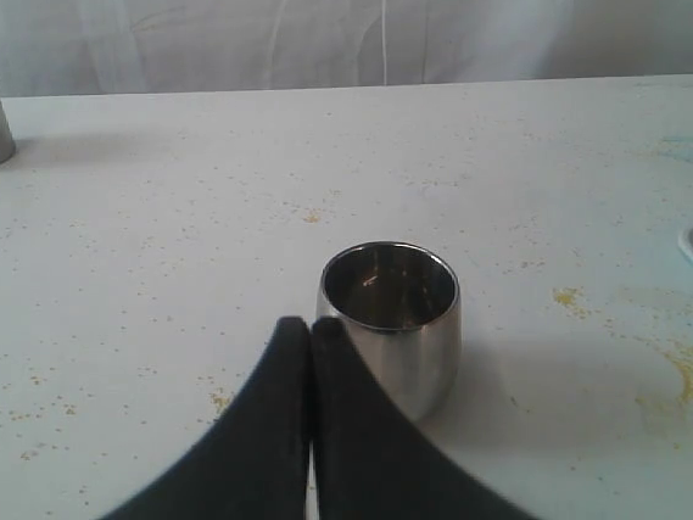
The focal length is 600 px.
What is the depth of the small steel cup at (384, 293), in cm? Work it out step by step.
Real size ≈ 8.4 cm
Endpoints: (346, 249), (456, 374)
Size in pixels = √((456 - 346)² + (374 - 249)²) = 167 px
Distance from the camera = focal length · real size / size in pixels = 600 · 8.4 / 167 = 30.2 cm
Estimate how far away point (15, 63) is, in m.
0.79
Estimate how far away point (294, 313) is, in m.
0.38
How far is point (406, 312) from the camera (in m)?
0.33
